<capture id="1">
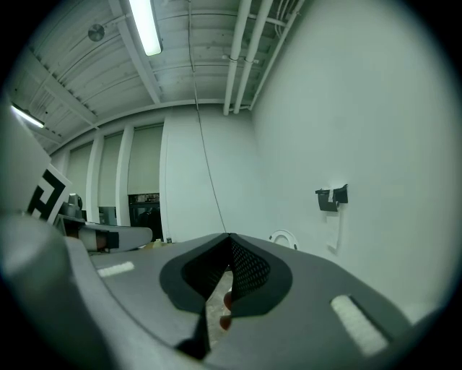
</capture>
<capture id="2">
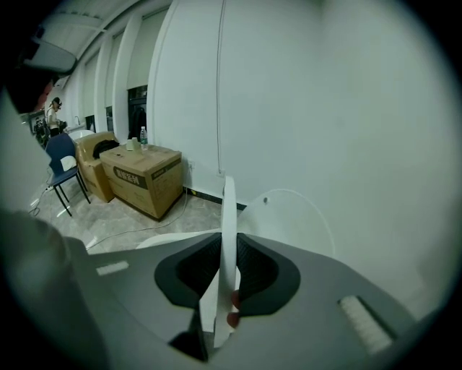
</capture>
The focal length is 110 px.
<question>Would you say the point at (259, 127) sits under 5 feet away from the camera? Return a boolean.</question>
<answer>true</answer>
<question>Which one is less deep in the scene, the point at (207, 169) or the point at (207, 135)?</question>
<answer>That would be the point at (207, 135).</answer>
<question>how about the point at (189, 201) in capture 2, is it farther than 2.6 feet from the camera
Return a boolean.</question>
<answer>true</answer>
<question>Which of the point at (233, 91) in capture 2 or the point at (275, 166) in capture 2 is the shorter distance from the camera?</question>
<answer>Looks like the point at (233, 91) in capture 2.</answer>
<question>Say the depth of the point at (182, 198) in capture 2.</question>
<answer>Looks like 4.1 feet.</answer>
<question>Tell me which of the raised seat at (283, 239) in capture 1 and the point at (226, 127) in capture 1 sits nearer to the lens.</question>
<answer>It looks like the raised seat at (283, 239) in capture 1 is nearer.</answer>
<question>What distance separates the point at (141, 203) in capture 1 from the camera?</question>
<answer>It's about 5.3 feet away.</answer>
